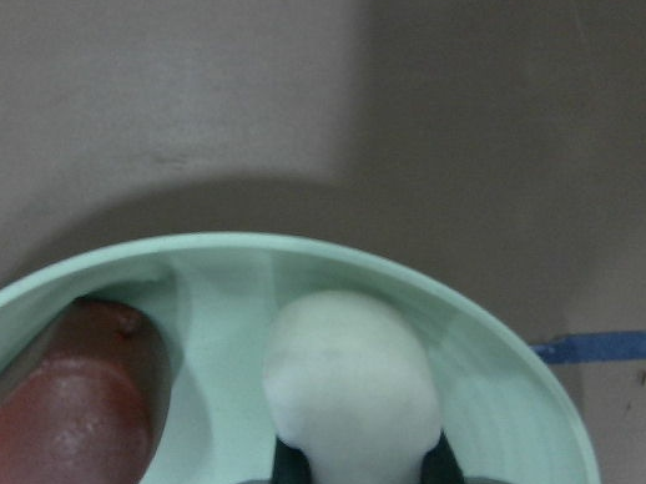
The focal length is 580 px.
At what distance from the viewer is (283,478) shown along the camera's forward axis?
12.6 cm

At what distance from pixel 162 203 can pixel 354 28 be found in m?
0.063

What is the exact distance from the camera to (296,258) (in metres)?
0.134

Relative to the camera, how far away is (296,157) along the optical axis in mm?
143

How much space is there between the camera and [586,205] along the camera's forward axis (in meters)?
0.151

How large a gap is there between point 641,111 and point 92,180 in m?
0.136

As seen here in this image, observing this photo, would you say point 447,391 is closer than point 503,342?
No

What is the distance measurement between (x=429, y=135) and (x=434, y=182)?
0.012m

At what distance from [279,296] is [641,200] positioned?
9.7cm

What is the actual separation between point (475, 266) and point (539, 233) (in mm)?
18

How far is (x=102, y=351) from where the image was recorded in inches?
4.95

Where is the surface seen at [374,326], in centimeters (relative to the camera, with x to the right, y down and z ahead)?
(1.2, 1.9, 13.3)

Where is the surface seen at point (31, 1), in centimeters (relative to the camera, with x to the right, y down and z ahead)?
(-6.4, -5.3, 12.7)

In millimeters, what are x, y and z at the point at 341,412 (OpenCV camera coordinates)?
(4, 38, 128)

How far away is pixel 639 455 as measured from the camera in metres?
0.183

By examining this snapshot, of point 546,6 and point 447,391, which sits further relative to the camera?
point 447,391

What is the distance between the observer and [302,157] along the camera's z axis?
14.3 centimetres

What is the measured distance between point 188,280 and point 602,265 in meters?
0.110

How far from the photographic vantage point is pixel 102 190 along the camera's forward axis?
0.471ft

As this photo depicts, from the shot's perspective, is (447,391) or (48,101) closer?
(48,101)

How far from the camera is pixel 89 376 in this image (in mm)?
121
